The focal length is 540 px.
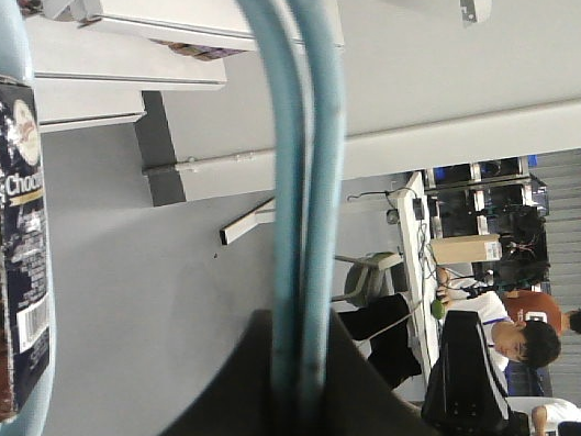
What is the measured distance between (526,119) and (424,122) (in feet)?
0.784

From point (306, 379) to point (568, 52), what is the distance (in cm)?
136.7

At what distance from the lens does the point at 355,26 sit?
134.7cm

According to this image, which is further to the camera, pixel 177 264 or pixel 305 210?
pixel 177 264

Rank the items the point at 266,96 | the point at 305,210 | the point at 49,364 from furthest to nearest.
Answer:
the point at 266,96
the point at 49,364
the point at 305,210

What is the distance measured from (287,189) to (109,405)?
1510mm

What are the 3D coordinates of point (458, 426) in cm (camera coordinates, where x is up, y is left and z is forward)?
(-14.1, -11.4, 36.9)

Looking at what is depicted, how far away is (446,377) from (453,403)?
0.059 ft

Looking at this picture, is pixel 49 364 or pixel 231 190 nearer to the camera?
pixel 49 364

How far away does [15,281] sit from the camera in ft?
0.653

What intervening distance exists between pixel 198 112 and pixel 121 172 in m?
0.283

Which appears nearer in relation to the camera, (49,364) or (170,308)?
(49,364)

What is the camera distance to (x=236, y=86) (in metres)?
1.488

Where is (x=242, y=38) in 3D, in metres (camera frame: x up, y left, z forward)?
(0.241, 0.065, 0.728)

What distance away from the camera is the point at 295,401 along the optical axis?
0.089 metres

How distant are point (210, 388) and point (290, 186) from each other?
0.114 ft

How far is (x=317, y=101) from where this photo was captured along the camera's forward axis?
0.275ft

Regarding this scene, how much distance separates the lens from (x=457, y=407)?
1.230 feet

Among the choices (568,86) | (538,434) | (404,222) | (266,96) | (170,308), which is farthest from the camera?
(404,222)

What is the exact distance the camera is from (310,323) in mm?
92

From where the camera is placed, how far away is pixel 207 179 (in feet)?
5.310

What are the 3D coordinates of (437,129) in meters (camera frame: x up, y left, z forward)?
(0.226, -0.374, 1.368)

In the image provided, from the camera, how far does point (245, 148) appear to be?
154.7 centimetres
